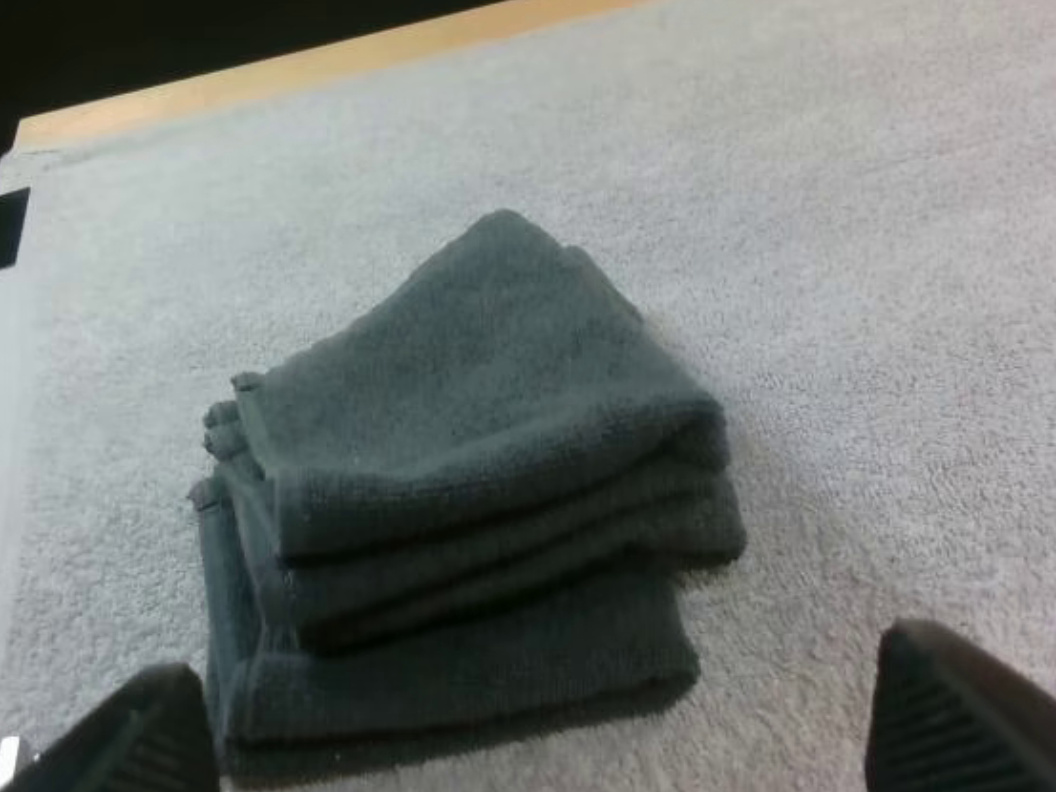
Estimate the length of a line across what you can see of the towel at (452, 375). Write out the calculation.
Actual span ≈ 14.6 cm
Edges: (237, 423), (645, 333)
Apparent span = √((645 - 237)² + (423 - 333)²) = 418 px
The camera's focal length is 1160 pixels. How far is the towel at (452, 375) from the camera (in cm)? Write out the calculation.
Depth = focal length · actual span / apparent span = 1160 · 14.6 / 418 = 40.5 cm
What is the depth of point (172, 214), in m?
0.591
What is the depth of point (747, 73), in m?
0.575
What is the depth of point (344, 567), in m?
0.332
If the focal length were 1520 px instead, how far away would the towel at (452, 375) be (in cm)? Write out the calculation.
Depth = focal length · actual span / apparent span = 1520 · 14.6 / 418 = 53.1 cm
